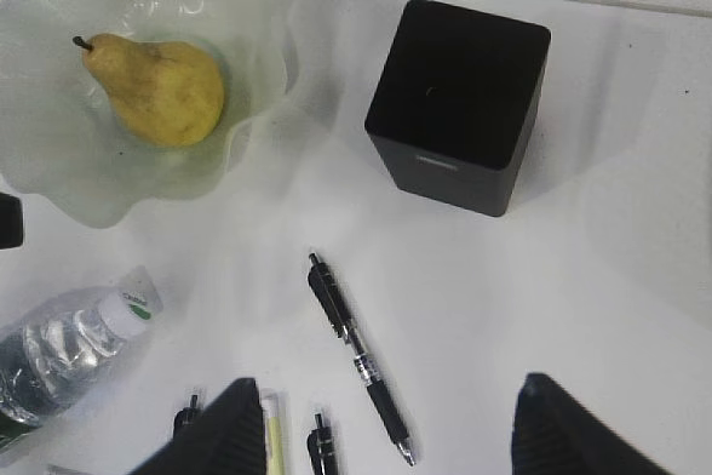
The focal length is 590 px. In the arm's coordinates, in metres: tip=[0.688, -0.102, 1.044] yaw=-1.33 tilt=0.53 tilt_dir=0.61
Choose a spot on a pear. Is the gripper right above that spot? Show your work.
Pear: pixel (165, 91)
Where the gripper would land: (461, 332)
Gap right in the image ≈ -0.180 m
Gap up in the image ≈ 0.151 m
Image right, in the arm's axes = (cos(yaw), sin(yaw)) = (cos(-1.33), sin(-1.33)) = (0.238, -0.971)
Image up, in the arm's axes = (-sin(yaw), cos(yaw)) = (0.971, 0.238)
Move = gap right × image right + gap up × image up = -0.180 × (0.238, -0.971) + 0.151 × (0.971, 0.238) = (0.104, 0.211) m
Target = tip + move = (0.688, -0.102) + (0.104, 0.211) = (0.792, 0.109) m
Length of the move = √(0.104² + 0.211²) = 0.235 m
Lined up (within 0.02 m)? 0.235 ≥ 0.02, so no
